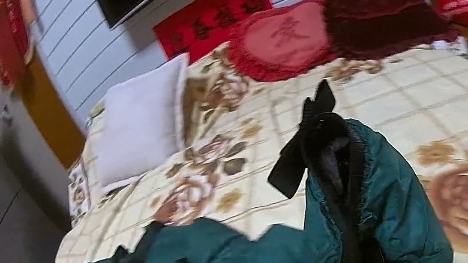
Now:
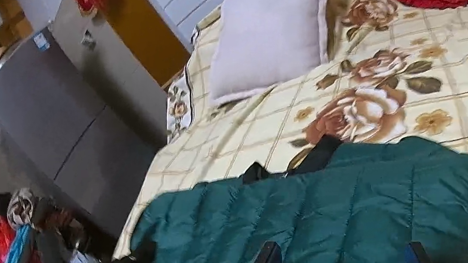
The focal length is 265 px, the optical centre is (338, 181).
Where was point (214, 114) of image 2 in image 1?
[104, 201]
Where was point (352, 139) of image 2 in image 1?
[178, 222]
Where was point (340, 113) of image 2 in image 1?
[175, 200]
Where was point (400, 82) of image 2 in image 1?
[218, 166]
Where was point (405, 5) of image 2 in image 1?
[256, 81]
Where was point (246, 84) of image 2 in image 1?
[123, 174]
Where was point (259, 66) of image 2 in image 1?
[131, 156]
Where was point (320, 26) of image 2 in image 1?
[177, 115]
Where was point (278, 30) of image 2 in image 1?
[143, 123]
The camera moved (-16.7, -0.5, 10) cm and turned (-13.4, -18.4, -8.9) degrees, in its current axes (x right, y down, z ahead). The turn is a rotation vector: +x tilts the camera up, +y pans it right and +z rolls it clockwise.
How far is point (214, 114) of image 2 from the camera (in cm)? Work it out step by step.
Match in image 1: (104, 201)
Lens distortion: too large to triangulate
Estimated depth ≈ 75.5 cm
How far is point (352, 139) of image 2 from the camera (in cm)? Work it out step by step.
Match in image 1: (178, 222)
Lens distortion: too large to triangulate
Estimated depth ≈ 39.1 cm
